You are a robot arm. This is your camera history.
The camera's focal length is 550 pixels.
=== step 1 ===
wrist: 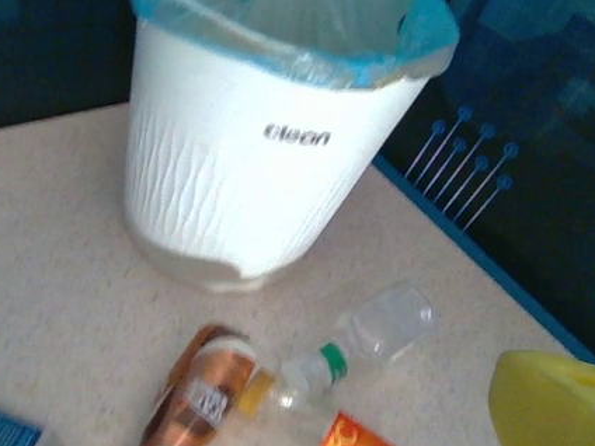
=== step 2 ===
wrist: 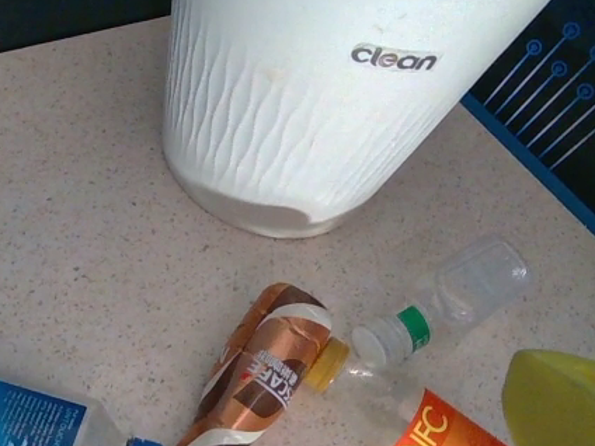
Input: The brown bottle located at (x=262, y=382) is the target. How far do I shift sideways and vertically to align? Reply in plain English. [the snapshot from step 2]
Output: Move the gripper 1.9 cm right and 20.9 cm down.
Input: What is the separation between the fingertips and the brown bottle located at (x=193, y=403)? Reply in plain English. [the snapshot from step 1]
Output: I estimate 35.3 cm.
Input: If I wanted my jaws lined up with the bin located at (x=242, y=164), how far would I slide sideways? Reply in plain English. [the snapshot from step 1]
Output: I'd say 0.4 cm right.
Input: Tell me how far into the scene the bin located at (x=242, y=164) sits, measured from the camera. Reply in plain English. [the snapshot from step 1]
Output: The camera is 42.4 cm from the bin located at (x=242, y=164).
